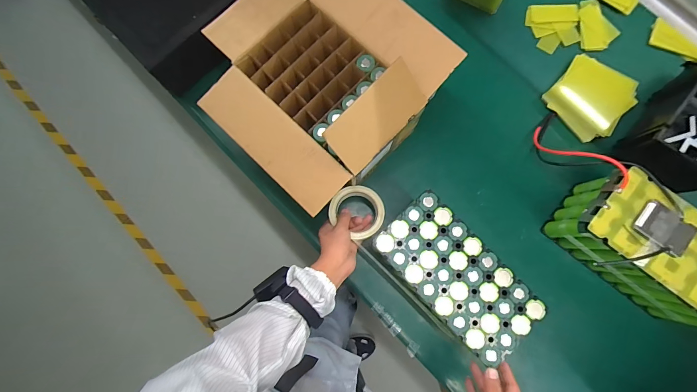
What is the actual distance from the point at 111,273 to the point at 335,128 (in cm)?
102.2

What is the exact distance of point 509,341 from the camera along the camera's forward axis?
1.607 ft

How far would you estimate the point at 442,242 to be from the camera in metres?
0.52

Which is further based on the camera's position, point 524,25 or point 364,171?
point 524,25

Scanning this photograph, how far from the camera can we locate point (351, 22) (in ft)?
1.83

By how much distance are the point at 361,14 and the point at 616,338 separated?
77.4 centimetres

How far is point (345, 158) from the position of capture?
50.9cm

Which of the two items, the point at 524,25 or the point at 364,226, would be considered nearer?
the point at 364,226

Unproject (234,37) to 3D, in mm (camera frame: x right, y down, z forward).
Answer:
(-204, -284, 563)

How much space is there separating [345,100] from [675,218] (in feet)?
1.83

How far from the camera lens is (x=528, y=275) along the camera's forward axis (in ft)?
2.08

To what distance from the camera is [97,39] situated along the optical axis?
2.16 m

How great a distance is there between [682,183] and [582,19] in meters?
0.39

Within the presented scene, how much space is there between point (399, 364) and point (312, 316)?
3.229 feet

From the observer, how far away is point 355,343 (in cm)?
118.5

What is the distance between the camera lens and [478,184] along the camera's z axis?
2.186 feet

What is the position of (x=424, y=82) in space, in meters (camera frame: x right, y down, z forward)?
(0.129, -0.195, 0.537)

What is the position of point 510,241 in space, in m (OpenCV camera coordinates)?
(0.331, 0.093, 0.641)

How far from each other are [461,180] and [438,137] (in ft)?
0.34

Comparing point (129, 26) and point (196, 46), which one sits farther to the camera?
point (196, 46)

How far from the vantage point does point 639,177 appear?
51.4 cm
